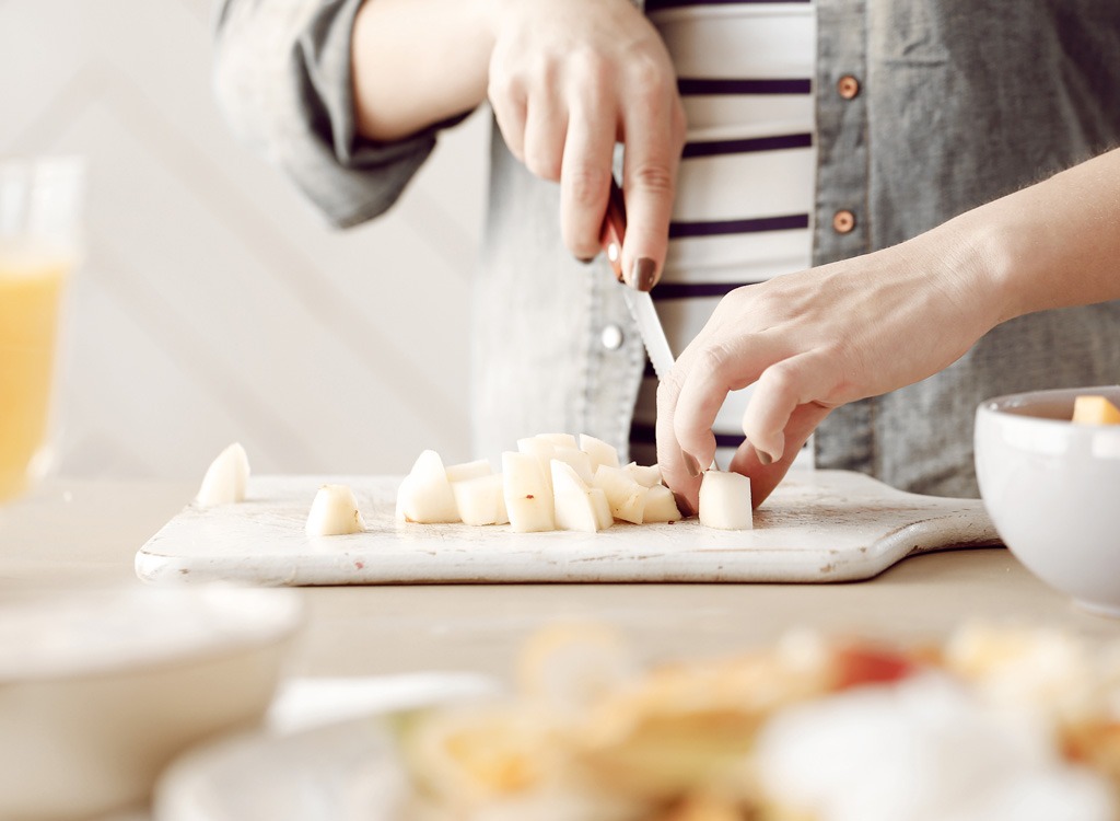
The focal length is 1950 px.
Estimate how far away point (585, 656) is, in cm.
48.3
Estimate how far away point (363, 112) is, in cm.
98.1
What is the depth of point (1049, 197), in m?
0.769
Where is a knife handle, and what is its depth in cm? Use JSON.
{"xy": [614, 229], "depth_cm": 86.8}
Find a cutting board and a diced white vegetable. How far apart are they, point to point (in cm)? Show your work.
Cutting board: at (619, 551), depth: about 70.3 cm
Diced white vegetable: at (526, 494), depth: about 73.7 cm
Gap across the image: about 3.9 cm
Depth gap = 73.7 - 70.3 = 3.4 cm
Total distance = sqrt(gap across the image^2 + depth gap^2) = sqrt(3.9^2 + 3.4^2) = 5.2 cm
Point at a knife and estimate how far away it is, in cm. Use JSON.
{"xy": [628, 292], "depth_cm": 87.0}
